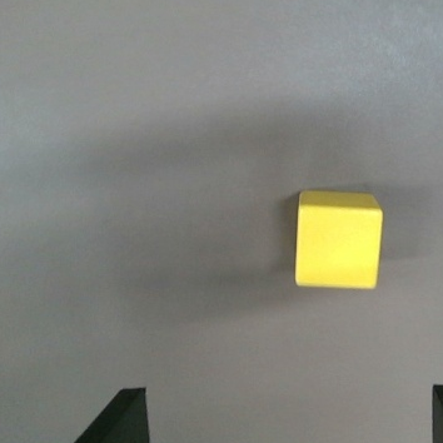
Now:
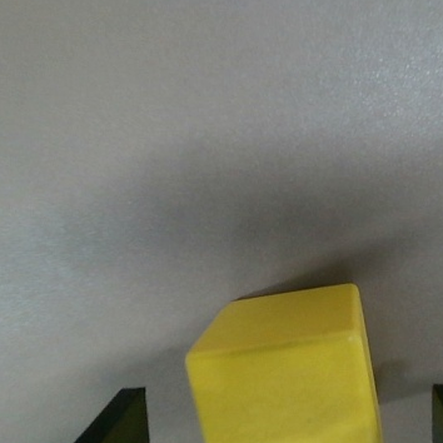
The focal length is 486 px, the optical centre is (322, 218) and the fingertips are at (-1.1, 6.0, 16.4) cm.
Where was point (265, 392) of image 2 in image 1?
[334, 229]
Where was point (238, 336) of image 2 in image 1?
[323, 199]
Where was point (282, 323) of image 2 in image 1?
[343, 201]
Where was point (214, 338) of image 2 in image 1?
[310, 199]
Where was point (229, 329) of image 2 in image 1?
[315, 198]
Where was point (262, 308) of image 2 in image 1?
[328, 194]
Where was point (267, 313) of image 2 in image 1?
[332, 195]
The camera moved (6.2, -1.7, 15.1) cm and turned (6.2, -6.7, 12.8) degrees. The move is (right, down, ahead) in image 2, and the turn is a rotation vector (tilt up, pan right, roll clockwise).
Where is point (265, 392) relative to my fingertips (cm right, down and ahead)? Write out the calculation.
In image 1: (334, 229)
Lens distortion: small
Without the rotation = (334, 229) rotated by (-6.2, 6.7, -12.8) degrees = (399, 273)
Parallax in x = 399 - 265 = 134 px
Pixels from centre = 399 - 322 = 77 px
Depth = (focal length × move right - pixels from centre × move ahead) / parallax = (486 × 6.2 - 77 × 15.1) / 134 = (3013.2 - 1162.7) / 134 = 1850.5 / 134 = 13.8 cm
Right of the camera = (x - centre x) × depth / focal length = (265 - 322) × 13.8 / 486 = -1.6 cm
Down from the camera = (y - centre y) × depth / focal length = (392 - 218) × 13.8 / 486 = 4.9 cm
Offset = (right, down, depth) - fingertips = (-1.6, 4.9, 13.8) - (-1.1, 6.0, 16.4) = (-0.5, -1.1, -2.6) cm
Between the fingers? maybe
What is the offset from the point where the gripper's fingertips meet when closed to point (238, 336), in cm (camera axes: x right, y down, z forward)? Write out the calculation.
In image 1: (323, 199)
Lens distortion: small
Without the rotation = (323, 199) rotated by (-6.2, 6.7, -12.8) degrees = (381, 245)
Parallax in x = 381 - 238 = 143 px
Pixels from centre = 381 - 322 = 59 px
Depth = (focal length × move right - pixels from centre × move ahead) / parallax = (486 × 6.2 - 59 × 15.1) / 143 = (3013.2 - 890.9) / 143 = 2122.3 / 143 = 14.8 cm
Right of the camera = (x - centre x) × depth / focal length = (238 - 322) × 14.8 / 486 = -2.6 cm
Down from the camera = (y - centre y) × depth / focal length = (336 - 218) × 14.8 / 486 = 3.6 cm
Offset = (right, down, depth) - fingertips = (-2.6, 3.6, 14.8) - (-1.1, 6.0, 16.4) = (-1.5, -2.4, -1.6) cm
Between the fingers? no
